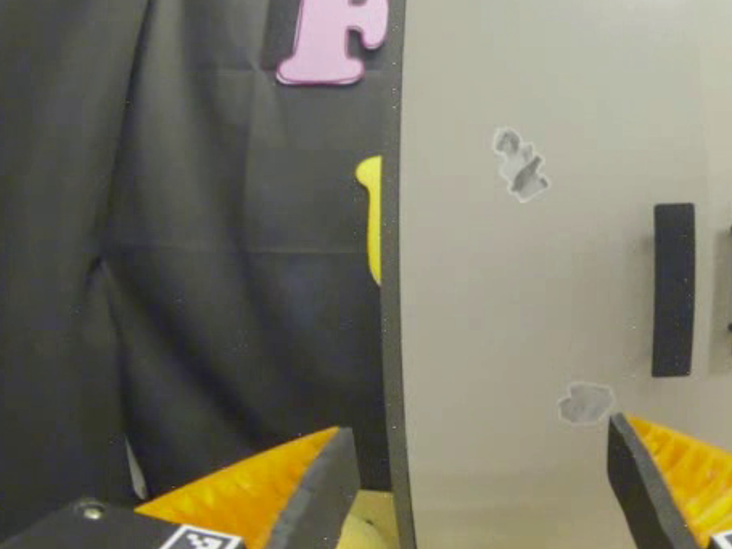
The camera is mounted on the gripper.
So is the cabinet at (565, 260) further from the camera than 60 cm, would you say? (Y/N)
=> N
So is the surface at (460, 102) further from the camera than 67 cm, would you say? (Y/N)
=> N
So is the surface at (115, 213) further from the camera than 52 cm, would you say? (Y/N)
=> Y
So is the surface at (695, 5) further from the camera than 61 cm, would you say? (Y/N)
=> N
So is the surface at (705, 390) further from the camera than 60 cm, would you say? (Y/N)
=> N
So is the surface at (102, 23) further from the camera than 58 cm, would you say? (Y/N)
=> Y
